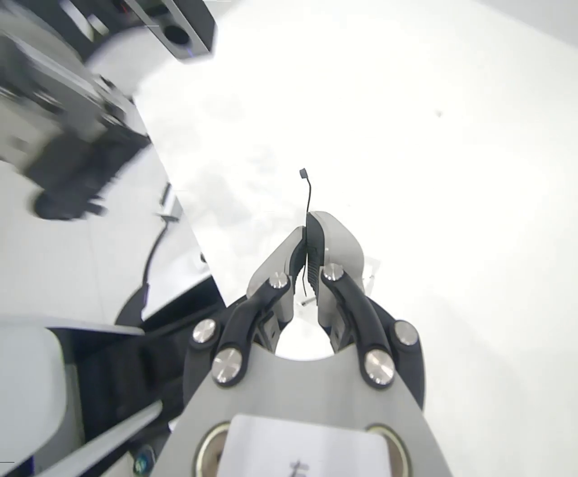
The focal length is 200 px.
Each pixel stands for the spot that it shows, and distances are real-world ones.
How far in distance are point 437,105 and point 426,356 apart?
32.8 cm

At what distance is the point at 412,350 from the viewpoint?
0.218ft

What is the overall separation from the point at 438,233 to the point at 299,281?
7.39 inches

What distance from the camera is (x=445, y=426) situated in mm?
205

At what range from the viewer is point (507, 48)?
0.280m

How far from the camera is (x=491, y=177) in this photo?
9.81 inches

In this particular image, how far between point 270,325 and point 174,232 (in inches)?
52.27

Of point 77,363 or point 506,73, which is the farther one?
point 77,363

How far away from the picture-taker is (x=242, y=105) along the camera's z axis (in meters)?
0.383

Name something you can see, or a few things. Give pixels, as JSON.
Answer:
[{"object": "zip tie", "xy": [309, 198]}]

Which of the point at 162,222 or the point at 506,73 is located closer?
the point at 506,73

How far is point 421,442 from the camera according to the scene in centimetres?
4.7

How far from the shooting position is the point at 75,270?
4.237ft

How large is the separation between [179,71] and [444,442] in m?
0.745

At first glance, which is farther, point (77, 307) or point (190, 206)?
point (77, 307)

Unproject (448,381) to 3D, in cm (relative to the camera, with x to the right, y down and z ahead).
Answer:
(15.0, 16.7, 21.3)

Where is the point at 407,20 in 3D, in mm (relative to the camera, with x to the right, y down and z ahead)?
(168, -337, 334)

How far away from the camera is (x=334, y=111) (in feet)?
1.085
